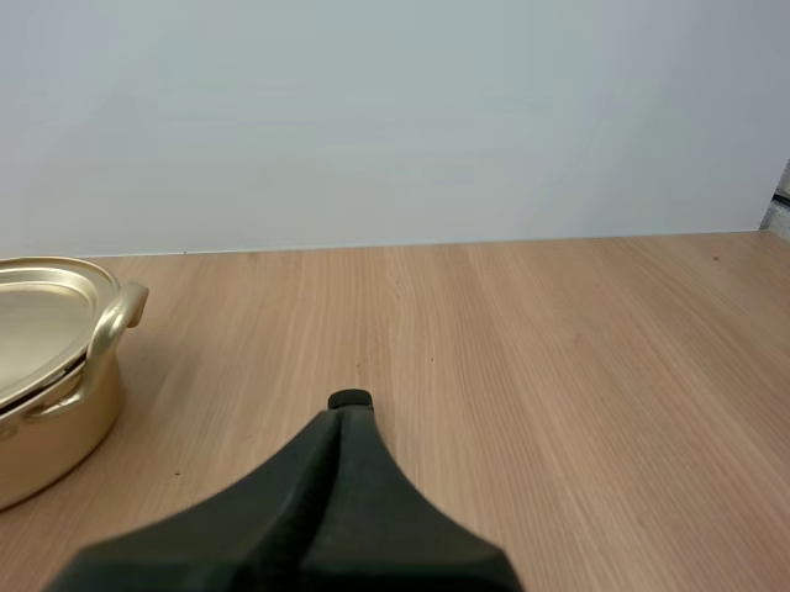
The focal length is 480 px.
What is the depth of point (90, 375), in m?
0.24
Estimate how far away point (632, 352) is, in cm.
34.5
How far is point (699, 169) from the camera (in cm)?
46.8
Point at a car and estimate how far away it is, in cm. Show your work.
Position in the image: (349, 398)
Edge pixels: (329, 398), (372, 399)
Apparent size = √((372 − 329)² + (399 − 398)²) = 43 px
Physical size ≈ 2.6 cm
Distance from the camera = focal length × physical size / apparent size = 480 × 2.6 / 43 = 29.0 cm
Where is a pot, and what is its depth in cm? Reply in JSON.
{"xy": [51, 370], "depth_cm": 22.4}
